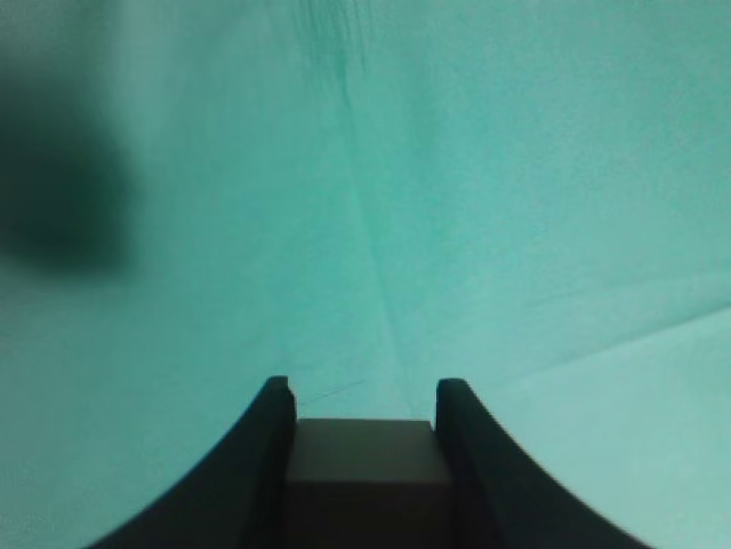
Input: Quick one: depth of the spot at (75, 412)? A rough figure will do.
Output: Looks like 22 centimetres.
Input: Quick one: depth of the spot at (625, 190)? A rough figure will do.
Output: Looks like 27 centimetres.
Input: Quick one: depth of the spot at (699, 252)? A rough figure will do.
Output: Looks like 27 centimetres.
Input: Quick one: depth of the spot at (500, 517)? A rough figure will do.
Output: Looks like 7 centimetres.
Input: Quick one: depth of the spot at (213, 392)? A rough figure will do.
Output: Looks like 23 centimetres.
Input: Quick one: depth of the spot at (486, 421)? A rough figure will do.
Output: Looks like 10 centimetres.
